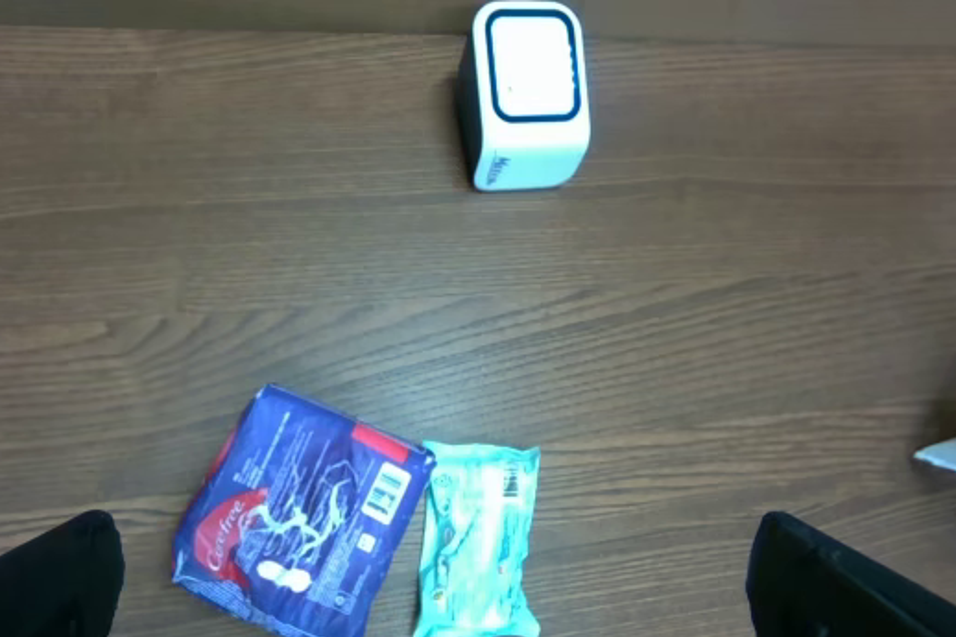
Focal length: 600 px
the white barcode scanner seen at 523,108 distance (gripper tips):
16 in
lateral move to align with the purple packet seen at 301,508:
left 3 in
the teal packet seen at 482,492 left or right of hand:
right
the teal packet seen at 482,492 along-axis distance ahead of gripper:
10 in
